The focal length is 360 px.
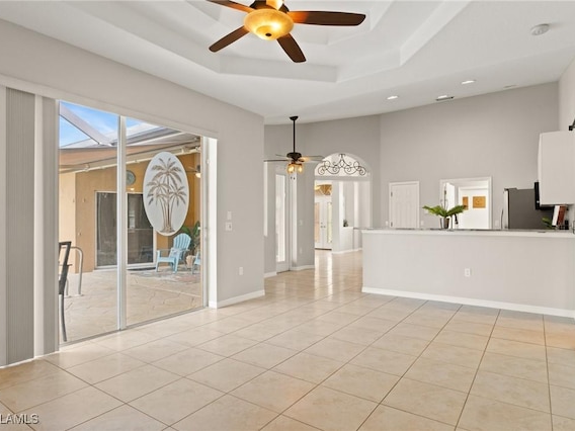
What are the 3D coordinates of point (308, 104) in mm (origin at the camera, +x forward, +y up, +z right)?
(5570, 1705, 321)

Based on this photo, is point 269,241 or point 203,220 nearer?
point 203,220

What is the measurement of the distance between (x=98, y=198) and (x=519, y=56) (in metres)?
4.88

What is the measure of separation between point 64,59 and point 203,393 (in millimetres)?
3236

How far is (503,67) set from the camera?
433cm

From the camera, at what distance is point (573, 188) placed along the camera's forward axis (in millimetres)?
3413

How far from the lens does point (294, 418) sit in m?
2.26

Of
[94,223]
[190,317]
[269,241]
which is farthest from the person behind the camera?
[269,241]

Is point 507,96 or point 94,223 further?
point 507,96

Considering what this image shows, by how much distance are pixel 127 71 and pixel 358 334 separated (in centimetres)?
380

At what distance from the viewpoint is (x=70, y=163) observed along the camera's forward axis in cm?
366

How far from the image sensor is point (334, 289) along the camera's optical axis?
631 centimetres

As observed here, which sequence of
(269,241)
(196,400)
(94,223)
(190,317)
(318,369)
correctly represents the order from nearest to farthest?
(196,400) < (318,369) < (94,223) < (190,317) < (269,241)

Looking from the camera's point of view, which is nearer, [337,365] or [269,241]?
[337,365]

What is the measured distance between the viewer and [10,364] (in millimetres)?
3062

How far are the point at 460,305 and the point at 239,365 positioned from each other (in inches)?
141

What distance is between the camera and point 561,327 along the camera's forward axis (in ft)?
13.5

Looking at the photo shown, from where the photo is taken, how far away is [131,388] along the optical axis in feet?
8.81

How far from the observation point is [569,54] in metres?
4.03

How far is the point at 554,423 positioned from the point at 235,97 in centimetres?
474

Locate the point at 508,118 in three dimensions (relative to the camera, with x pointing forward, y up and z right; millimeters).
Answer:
(6487, 1745, 3995)

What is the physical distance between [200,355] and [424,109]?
21.3 feet

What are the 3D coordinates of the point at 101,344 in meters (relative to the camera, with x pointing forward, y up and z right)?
(3.61, -1.28, -1.84)
